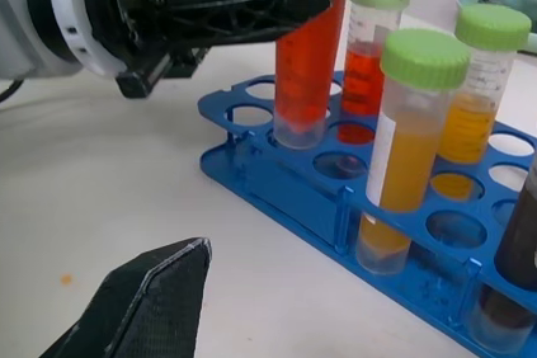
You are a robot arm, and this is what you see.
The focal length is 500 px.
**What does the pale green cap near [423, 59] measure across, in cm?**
Roughly 3 cm

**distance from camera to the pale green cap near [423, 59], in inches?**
Roughly 7 in

